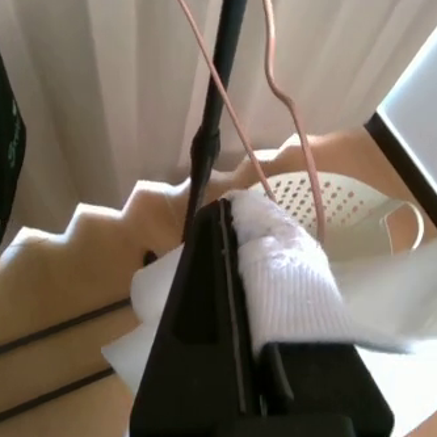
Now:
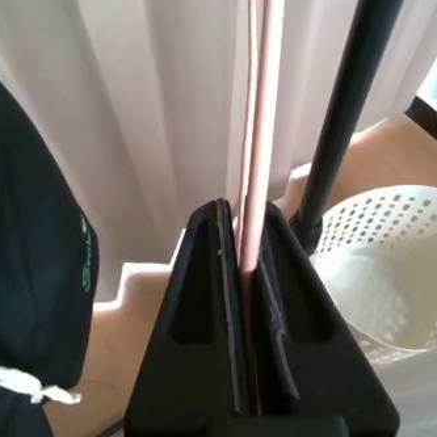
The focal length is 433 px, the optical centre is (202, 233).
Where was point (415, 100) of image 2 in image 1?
[374, 116]
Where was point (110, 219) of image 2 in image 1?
[68, 144]
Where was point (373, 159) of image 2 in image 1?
[322, 155]
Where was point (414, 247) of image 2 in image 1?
[335, 234]
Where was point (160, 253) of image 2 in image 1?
[110, 193]
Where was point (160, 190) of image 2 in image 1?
[119, 128]
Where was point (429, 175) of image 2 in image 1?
[367, 180]
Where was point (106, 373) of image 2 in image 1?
[36, 289]
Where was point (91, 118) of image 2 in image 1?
[65, 38]
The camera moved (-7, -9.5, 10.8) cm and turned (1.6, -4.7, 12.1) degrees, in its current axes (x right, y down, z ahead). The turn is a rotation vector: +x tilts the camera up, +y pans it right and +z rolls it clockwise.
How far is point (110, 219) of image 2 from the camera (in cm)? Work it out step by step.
In image 1: (68, 144)
Lens distortion: small
Corrected for the turn = (68, 144) rotated by (-1.6, 4.7, -12.1) degrees = (92, 184)
Shift in y = 184 - 219 = -35 px
Pixels from centre = 184 - 233 = -49 px
Depth = (focal length · move down - pixels from centre · move ahead) / shift = (433 · (-9.5) - (-49) · 10.8) / (-35) = (-4113.5 - (-529.2)) / (-35) = -3584.3 / (-35) = 102.4 cm
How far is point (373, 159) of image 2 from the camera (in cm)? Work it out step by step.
In image 1: (322, 155)
Lens distortion: small
Corrected for the turn = (322, 155) rotated by (-1.6, 4.7, -12.1) degrees = (342, 138)
Shift in x = 342 - 373 = -31 px
Pixels from centre = 342 - 202 = 140 px
Depth = (focal length · move right - pixels from centre · move ahead) / shift = (433 · (-7) - 140 · 10.8) / (-31) = (-3031 - 1512) / (-31) = -4543 / (-31) = 146.5 cm
